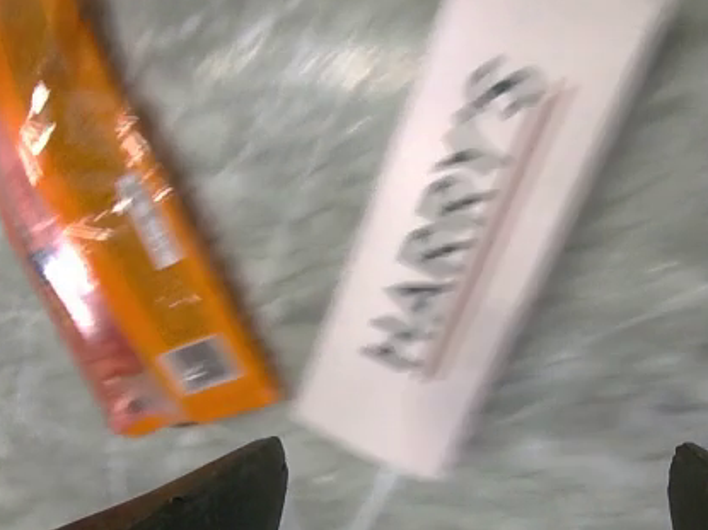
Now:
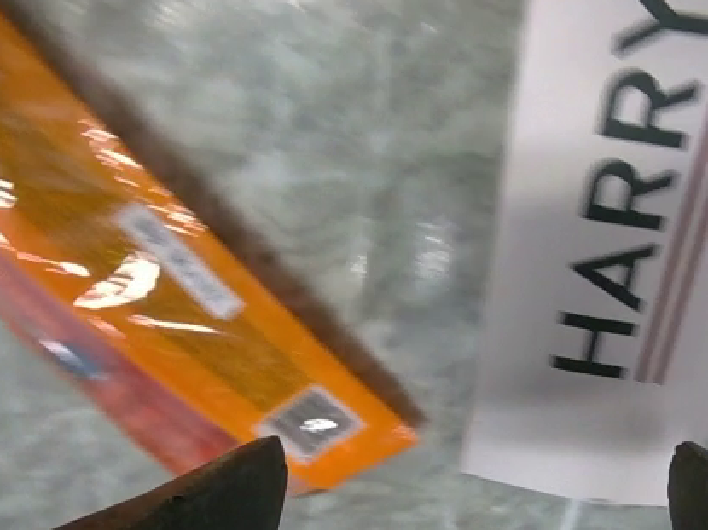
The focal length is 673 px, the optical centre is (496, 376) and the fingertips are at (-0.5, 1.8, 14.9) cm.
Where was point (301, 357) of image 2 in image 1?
[210, 313]
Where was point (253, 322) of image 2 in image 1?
[185, 279]
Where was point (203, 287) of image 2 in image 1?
[158, 244]
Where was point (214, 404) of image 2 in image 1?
[135, 334]
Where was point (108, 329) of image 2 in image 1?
[81, 257]
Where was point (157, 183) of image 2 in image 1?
[153, 166]
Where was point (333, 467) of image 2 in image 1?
[205, 406]
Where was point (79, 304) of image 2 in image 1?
[67, 232]
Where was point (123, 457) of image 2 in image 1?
[49, 359]
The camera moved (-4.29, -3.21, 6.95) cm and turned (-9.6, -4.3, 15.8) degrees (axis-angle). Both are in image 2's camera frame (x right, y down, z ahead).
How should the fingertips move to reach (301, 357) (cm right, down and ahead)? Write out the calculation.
In image 1: (210, 313)
Lens distortion: small
With the camera's turn undone = (210, 313) rotated by (9.6, 4.3, -15.8) degrees = (241, 275)
Disparity in y = 275 - 357 = -82 px
Pixels from centre = 275 - 376 = -101 px
Depth = (focal length * move down - pixels from centre * move ahead) / disparity = (673 * (-3.21) - (-101) * 6.95) / (-82) = (-2160.33 - (-701.95)) / (-82) = -1458.38 / (-82) = 17.8 cm
Right of the camera = (x - centre x) * depth / focal length = (301 - 496) * 17.8 / 673 = -5.2 cm
Down from the camera = (y - centre y) * depth / focal length = (357 - 376) * 17.8 / 673 = -0.5 cm
From the fingertips = (right, down, depth) - fingertips = (-5.2, -0.5, 17.8) - (-0.5, 1.8, 14.9) = (-4.7, -2.3, 2.9) cm
If I closed now, would that point be between the fingertips? no
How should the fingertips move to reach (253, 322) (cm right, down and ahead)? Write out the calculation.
In image 1: (185, 279)
Lens distortion: small
With the camera's turn undone = (185, 279) rotated by (9.6, 4.3, -15.8) degrees = (207, 249)
Disparity in y = 249 - 322 = -73 px
Pixels from centre = 249 - 376 = -127 px
Depth = (focal length * move down - pixels from centre * move ahead) / disparity = (673 * (-3.21) - (-127) * 6.95) / (-73) = (-2160.33 - (-882.65)) / (-73) = -1277.68 / (-73) = 17.5 cm
Right of the camera = (x - centre x) * depth / focal length = (253 - 496) * 17.5 / 673 = -6.3 cm
Down from the camera = (y - centre y) * depth / focal length = (322 - 376) * 17.5 / 673 = -1.4 cm
From the fingertips = (right, down, depth) - fingertips = (-6.3, -1.4, 17.5) - (-0.5, 1.8, 14.9) = (-5.8, -3.2, 2.6) cm
If I closed now, would that point be between the fingertips? no
